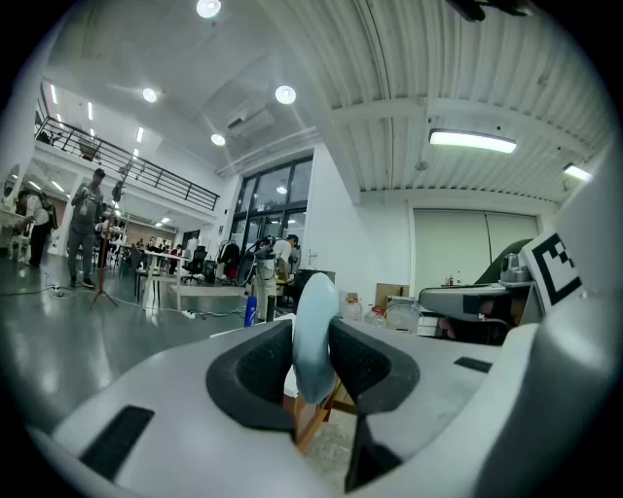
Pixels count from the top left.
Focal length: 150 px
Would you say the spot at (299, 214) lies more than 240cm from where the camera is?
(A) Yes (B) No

A

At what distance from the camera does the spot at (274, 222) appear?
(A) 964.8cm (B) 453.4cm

B

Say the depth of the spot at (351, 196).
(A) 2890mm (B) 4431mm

A

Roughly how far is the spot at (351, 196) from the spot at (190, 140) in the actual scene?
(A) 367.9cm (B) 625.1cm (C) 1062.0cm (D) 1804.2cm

B

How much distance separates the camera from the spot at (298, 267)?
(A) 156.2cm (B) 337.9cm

B

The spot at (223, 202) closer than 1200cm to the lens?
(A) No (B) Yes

B

